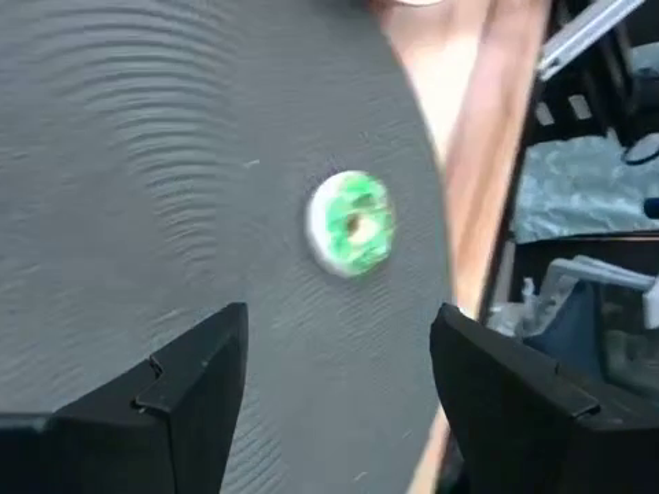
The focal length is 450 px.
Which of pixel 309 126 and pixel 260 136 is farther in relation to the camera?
pixel 309 126

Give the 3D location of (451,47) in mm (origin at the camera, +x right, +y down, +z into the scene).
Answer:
(83, -138, 311)

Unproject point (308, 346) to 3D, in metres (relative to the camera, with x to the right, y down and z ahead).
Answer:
(-0.011, 0.048, 0.215)

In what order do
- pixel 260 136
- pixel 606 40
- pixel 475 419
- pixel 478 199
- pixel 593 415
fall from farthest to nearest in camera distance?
1. pixel 606 40
2. pixel 478 199
3. pixel 260 136
4. pixel 475 419
5. pixel 593 415

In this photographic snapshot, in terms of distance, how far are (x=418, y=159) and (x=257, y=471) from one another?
196mm

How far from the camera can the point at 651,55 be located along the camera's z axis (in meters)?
0.575

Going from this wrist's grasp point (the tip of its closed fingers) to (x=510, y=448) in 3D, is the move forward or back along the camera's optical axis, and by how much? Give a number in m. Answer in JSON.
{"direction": "back", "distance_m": 0.037}

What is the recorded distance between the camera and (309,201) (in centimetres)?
21.3

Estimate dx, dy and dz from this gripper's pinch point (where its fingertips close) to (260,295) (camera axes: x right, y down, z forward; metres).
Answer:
(-0.035, 0.001, 0.084)

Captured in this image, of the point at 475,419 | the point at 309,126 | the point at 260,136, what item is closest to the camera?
the point at 475,419

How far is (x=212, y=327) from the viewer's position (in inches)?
3.40

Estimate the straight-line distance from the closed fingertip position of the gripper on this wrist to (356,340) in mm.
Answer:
134

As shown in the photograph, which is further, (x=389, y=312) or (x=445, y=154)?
(x=445, y=154)

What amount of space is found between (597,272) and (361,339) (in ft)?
4.885

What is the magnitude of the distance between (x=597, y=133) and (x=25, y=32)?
0.656 meters

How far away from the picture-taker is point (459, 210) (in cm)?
32.1

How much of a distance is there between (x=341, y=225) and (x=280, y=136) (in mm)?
49

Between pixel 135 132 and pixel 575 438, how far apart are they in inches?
6.03

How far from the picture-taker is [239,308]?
10.0 centimetres

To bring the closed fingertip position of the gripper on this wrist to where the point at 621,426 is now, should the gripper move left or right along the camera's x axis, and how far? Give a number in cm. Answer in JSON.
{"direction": "right", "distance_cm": 2.9}

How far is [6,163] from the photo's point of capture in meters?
0.126

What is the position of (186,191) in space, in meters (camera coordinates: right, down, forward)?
(-0.055, -0.021, 0.168)

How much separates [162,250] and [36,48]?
75 mm

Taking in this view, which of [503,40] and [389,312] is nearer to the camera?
[389,312]

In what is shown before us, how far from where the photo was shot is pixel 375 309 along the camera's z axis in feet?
0.824

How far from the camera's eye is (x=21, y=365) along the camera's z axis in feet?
0.423

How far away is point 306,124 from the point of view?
21.3 centimetres
